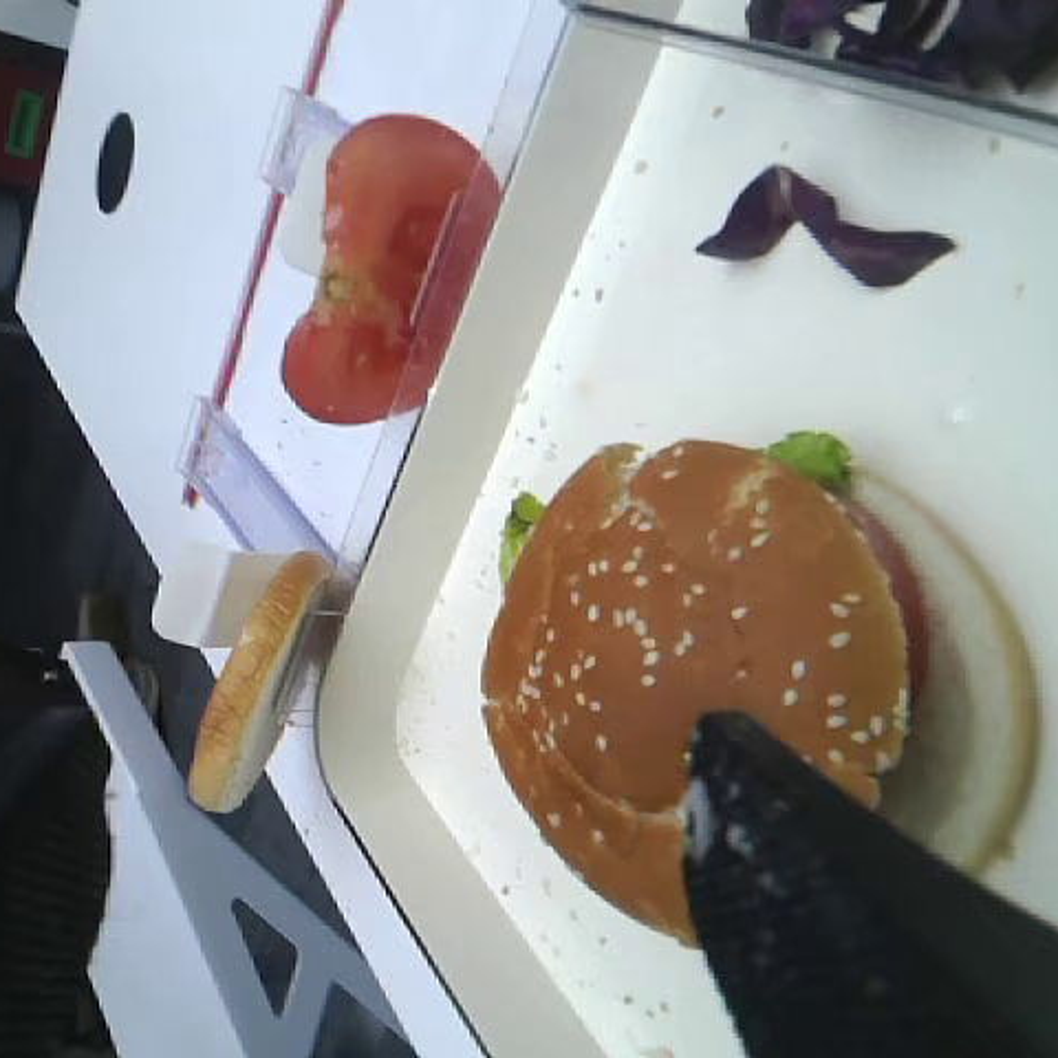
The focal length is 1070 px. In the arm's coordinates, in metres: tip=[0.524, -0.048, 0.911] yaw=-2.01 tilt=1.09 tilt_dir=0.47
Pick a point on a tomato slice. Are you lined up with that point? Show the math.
Tomato slice: pixel (408, 188)
Where the gripper would land, going straight down: (980, 769)
Error right in the picture ≈ -0.124 m
Error up in the picture ≈ 0.149 m
Picture right, in the arm's axes = (cos(yaw), sin(yaw)) = (cos(-2.01), sin(-2.01)) = (-0.425, -0.905)
Picture up, in the arm's axes = (-sin(yaw), cos(yaw)) = (0.905, -0.425)
Move = error right × picture right + error up × picture up = -0.124 × (-0.425, -0.905) + 0.149 × (0.905, -0.425) = (0.188, 0.049) m
New position = tip + move = (0.524, -0.048) + (0.188, 0.049) = (0.712, 0.001) m
Distance to move = √(0.188² + 0.049²) = 0.194 m
Lined up (within 0.02 m)? 0.194 ≥ 0.02, so no
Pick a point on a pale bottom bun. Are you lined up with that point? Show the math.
Pale bottom bun: pixel (243, 721)
Where the gripper would land, going straight down: (980, 769)
Error right in the picture ≈ -0.183 m
Error up in the picture ≈ 0.006 m
Picture right, in the arm's axes = (cos(yaw), sin(yaw)) = (cos(-2.01), sin(-2.01)) = (-0.425, -0.905)
Picture up, in the arm's axes = (-sin(yaw), cos(yaw)) = (0.905, -0.425)
Move = error right × picture right + error up × picture up = -0.183 × (-0.425, -0.905) + 0.006 × (0.905, -0.425) = (0.083, 0.163) m
New position = tip + move = (0.524, -0.048) + (0.083, 0.163) = (0.607, 0.115) m
Distance to move = √(0.083² + 0.163²) = 0.183 m
Lined up (within 0.02 m)? 0.183 ≥ 0.02, so no
